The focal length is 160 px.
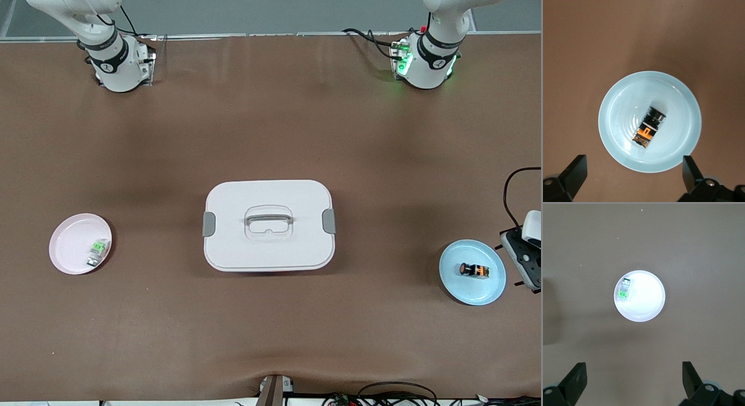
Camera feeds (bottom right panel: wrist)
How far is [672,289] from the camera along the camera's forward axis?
0.596 m

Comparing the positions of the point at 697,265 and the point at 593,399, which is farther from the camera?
the point at 593,399

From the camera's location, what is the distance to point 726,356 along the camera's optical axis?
616mm

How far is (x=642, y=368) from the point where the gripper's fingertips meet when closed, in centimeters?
50.3

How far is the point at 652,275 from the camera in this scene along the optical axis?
58.4cm

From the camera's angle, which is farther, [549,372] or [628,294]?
[549,372]

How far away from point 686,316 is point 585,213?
51.9cm

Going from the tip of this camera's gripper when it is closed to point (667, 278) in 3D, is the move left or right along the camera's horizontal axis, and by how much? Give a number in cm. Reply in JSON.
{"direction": "right", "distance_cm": 9.6}

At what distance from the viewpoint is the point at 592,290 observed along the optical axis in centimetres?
60.6

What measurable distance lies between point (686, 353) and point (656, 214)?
0.520 m

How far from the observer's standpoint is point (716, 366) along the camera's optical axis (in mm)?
622

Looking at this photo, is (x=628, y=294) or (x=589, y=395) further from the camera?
(x=589, y=395)

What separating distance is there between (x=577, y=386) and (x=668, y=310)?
499 mm

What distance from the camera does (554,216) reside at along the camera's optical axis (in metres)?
0.582

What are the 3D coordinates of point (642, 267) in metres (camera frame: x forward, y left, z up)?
(0.591, 0.005, 0.135)

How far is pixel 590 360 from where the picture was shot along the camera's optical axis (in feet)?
2.085

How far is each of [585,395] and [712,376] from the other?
20.13 inches

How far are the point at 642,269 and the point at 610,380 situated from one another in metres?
0.449

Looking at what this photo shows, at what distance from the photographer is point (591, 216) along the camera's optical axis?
22.75 inches

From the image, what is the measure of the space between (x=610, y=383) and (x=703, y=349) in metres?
0.387

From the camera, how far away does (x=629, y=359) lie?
0.630 metres

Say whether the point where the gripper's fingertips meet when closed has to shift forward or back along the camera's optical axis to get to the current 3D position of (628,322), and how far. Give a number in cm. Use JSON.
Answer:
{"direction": "forward", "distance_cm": 45.1}

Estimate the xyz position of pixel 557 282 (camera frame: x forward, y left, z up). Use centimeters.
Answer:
(60.7, 32.3, 8.3)

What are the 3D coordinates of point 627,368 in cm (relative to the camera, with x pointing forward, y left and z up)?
(63.4, 6.5, -24.9)

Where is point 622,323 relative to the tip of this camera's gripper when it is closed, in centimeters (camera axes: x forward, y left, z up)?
(45.2, 7.1, -0.9)
